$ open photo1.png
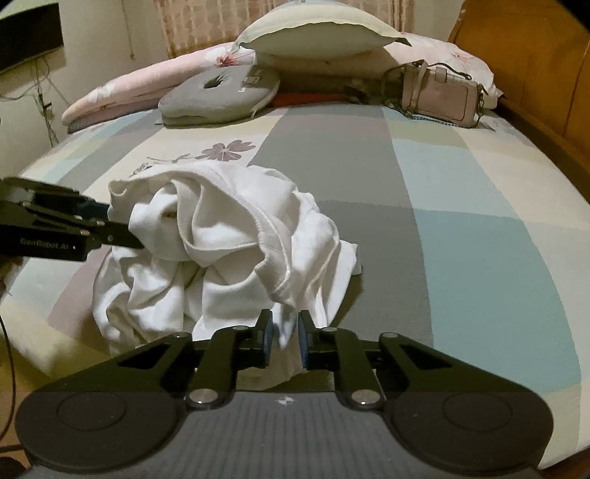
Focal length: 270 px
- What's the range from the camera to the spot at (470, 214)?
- roughly 29.4 cm
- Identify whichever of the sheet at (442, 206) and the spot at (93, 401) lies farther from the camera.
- the sheet at (442, 206)
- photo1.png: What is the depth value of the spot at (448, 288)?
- roughly 22.4 cm
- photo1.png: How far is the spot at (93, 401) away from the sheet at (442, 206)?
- roughly 37.4 cm
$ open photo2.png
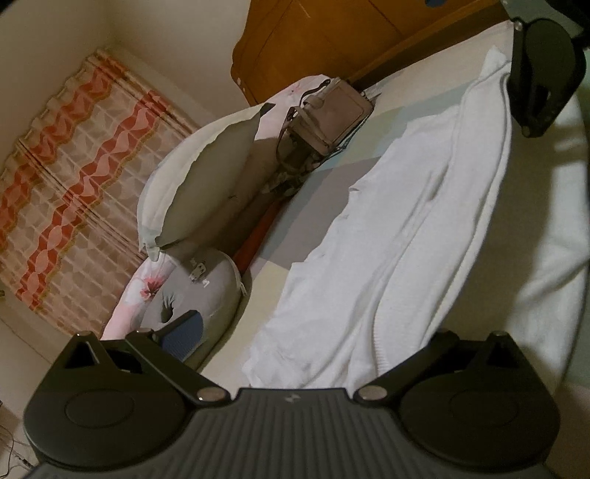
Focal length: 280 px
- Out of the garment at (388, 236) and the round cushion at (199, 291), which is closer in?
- the garment
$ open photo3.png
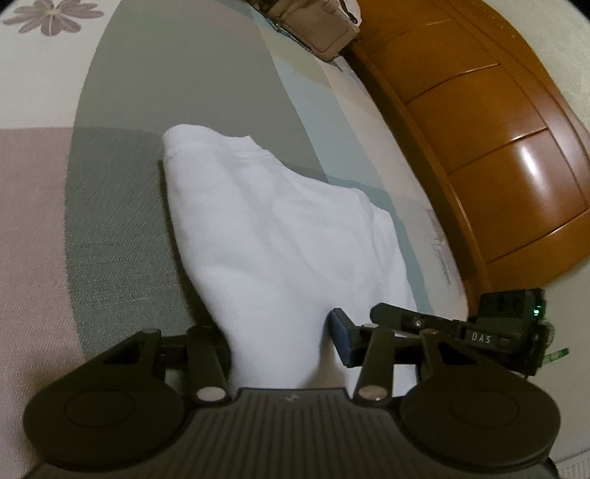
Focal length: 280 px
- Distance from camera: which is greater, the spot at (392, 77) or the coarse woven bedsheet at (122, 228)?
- the spot at (392, 77)
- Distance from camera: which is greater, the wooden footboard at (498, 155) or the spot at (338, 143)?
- the wooden footboard at (498, 155)
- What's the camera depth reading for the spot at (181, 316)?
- roughly 12.1 cm
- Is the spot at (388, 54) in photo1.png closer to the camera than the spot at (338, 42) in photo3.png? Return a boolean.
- false
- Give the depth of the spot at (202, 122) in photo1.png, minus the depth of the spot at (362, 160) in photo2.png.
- 13.0 cm
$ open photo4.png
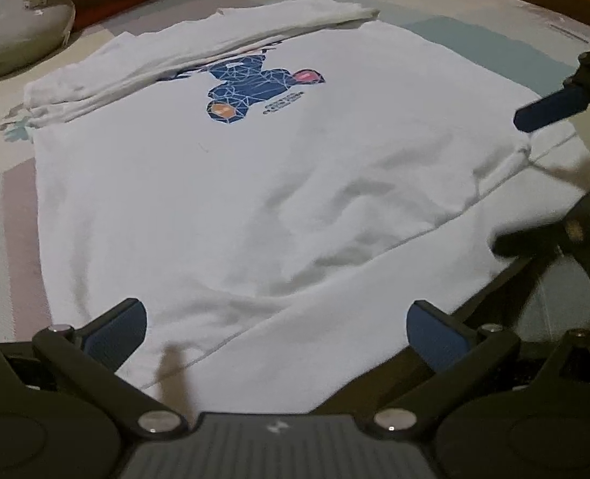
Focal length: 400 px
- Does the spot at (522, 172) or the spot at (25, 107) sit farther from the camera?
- the spot at (25, 107)
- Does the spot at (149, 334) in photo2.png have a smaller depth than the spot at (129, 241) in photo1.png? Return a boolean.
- true
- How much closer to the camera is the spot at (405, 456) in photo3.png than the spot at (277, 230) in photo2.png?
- 53.7 cm
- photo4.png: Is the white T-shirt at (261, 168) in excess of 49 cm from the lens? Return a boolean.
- false
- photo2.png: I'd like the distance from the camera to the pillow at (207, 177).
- roughly 55.6 cm
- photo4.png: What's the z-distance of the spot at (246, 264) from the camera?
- roughly 19.4 cm
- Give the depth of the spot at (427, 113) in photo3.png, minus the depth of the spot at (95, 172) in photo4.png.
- 39.4 cm
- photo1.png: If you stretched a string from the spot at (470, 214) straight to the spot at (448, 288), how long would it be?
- roughly 13.8 cm
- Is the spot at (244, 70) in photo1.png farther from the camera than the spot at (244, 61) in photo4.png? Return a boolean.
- true
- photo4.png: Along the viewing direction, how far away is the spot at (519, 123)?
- roughly 22.7 cm
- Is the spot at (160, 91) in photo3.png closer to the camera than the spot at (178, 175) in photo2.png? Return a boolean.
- true
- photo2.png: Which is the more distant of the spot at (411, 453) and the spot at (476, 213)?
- the spot at (476, 213)
